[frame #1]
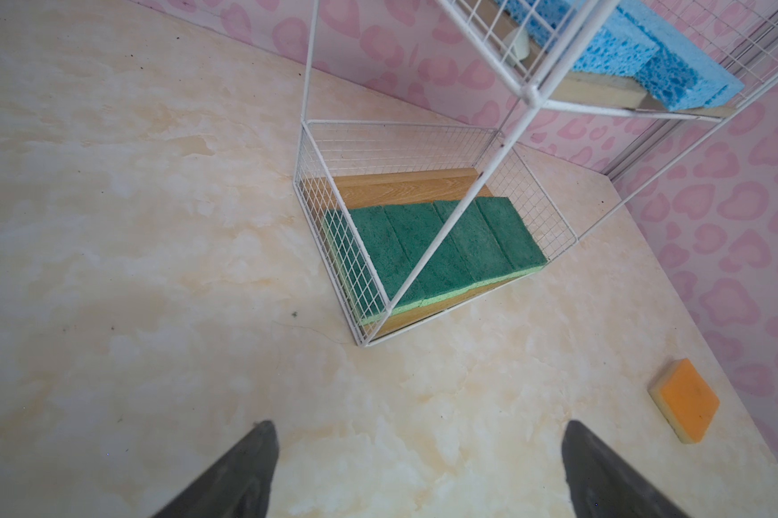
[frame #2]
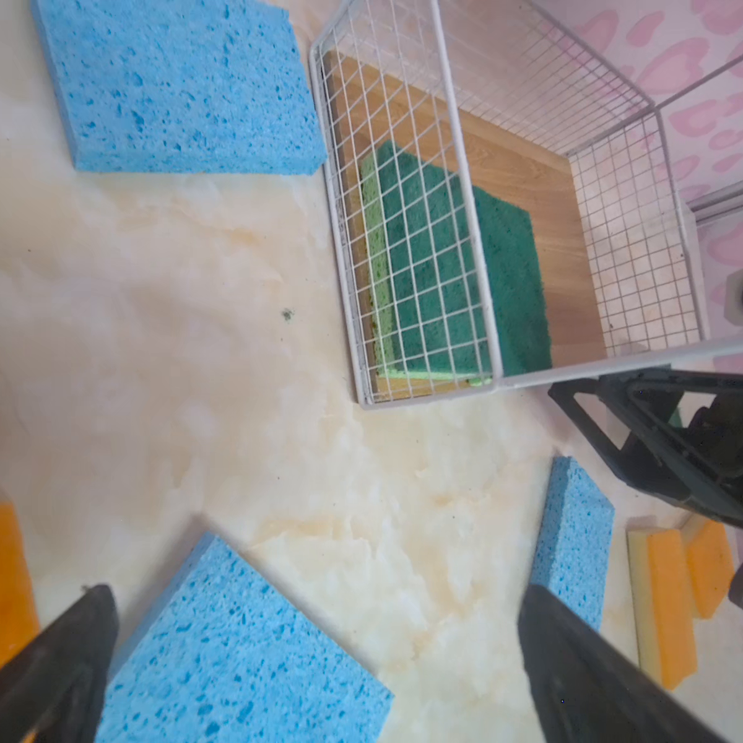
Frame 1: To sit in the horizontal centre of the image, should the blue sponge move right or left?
Left.
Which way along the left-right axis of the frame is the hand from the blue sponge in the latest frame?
Right.
